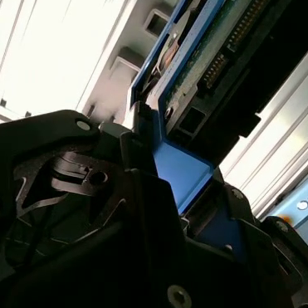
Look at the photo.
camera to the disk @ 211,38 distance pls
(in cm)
Approximately 13.9 cm.
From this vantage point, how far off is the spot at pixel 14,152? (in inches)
I'd estimate 3.3 in.
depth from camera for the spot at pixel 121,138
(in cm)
It's roughly 11.7 cm from the lens.
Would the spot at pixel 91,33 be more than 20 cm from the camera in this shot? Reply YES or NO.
YES.
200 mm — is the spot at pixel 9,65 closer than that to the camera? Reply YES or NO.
NO.
